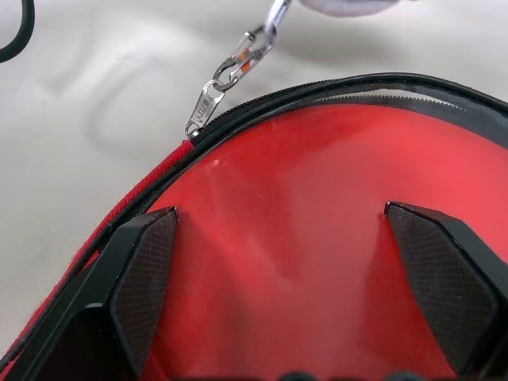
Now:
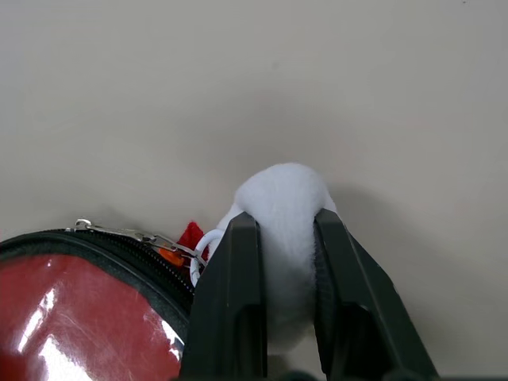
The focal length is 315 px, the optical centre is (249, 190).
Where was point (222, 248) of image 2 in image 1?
on the gripper
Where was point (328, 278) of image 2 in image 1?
on the gripper
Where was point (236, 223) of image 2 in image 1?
on the gripper
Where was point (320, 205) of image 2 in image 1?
out of view
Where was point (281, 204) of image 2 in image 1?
out of view
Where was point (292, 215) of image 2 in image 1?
out of view
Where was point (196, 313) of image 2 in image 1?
on the gripper
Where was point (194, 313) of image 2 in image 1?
on the gripper
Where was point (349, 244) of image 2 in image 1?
on the gripper
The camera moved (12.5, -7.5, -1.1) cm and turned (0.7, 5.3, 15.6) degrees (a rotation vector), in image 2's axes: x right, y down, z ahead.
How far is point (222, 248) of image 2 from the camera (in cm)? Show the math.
Match in image 1: it moves with the camera, so can't triangulate
Depth ≈ 7.2 cm
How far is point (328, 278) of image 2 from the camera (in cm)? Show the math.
Match in image 1: it moves with the camera, so can't triangulate
Depth ≈ 6.4 cm
